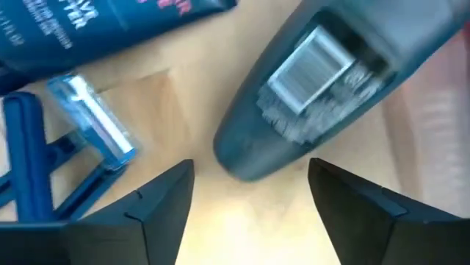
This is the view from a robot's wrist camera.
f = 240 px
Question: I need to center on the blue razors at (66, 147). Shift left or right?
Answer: left

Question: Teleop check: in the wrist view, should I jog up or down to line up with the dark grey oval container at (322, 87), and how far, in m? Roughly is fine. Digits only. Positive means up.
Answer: 0.04

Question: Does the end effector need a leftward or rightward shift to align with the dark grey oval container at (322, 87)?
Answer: right

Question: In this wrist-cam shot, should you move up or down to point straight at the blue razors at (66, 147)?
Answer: up

